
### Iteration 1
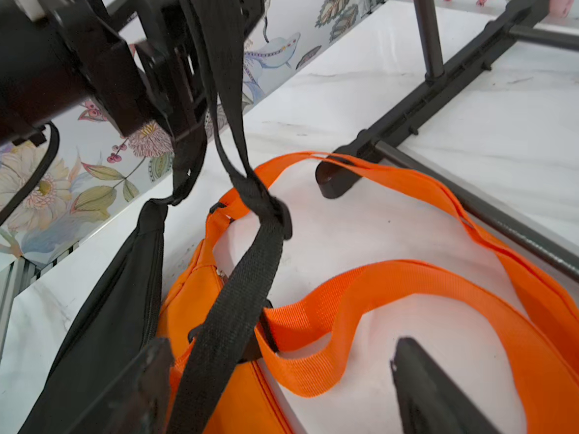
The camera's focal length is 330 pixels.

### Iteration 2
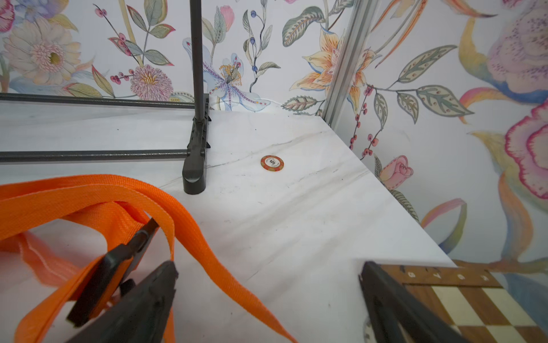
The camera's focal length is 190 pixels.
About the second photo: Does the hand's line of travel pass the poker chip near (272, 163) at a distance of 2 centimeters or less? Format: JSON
{"estimate": false}
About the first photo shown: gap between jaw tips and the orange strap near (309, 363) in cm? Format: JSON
{"estimate_cm": 12.2}
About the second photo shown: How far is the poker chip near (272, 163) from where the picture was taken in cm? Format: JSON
{"estimate_cm": 32.5}
